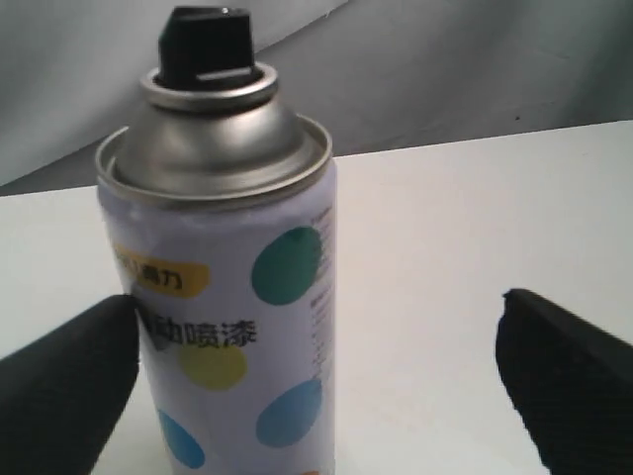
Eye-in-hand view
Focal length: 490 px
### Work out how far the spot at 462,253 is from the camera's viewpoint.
About 299 mm.

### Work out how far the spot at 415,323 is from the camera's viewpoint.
About 249 mm.

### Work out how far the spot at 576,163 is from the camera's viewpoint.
About 405 mm.

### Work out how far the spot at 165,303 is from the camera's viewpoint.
About 112 mm.

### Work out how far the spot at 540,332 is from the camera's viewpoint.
About 92 mm.

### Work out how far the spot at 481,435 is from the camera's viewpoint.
About 195 mm.

